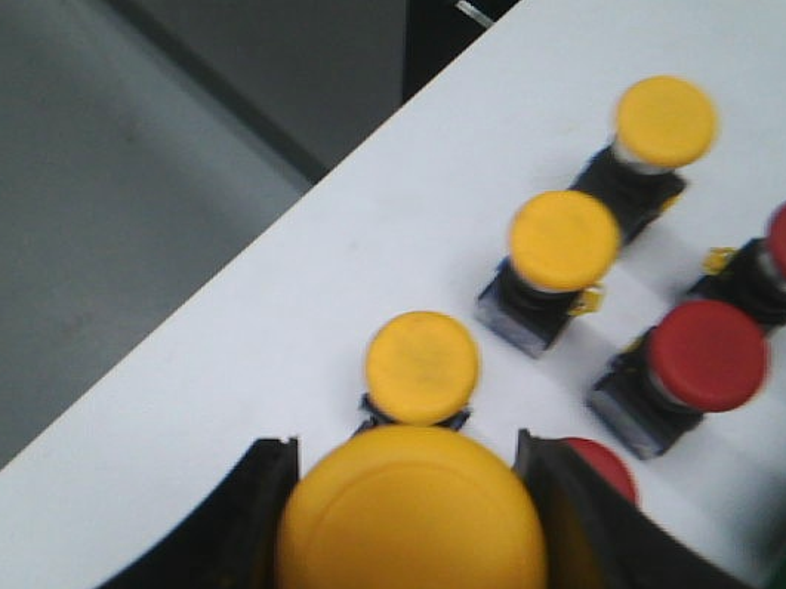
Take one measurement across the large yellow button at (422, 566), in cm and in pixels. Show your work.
Physical size ≈ 3.7 cm
Opposite edges: (277, 566), (545, 566)
Size in pixels = 545 - 277 = 268 px
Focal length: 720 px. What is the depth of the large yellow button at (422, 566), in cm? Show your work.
Distance = focal length · physical size / size in pixels = 720 · 3.7 / 268 = 9.9 cm
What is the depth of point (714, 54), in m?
0.38
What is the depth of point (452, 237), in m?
0.33
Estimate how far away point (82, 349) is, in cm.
109.8
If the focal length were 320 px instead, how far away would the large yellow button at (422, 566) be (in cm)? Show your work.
Distance = focal length · physical size / size in pixels = 320 · 3.7 / 268 = 4.4 cm
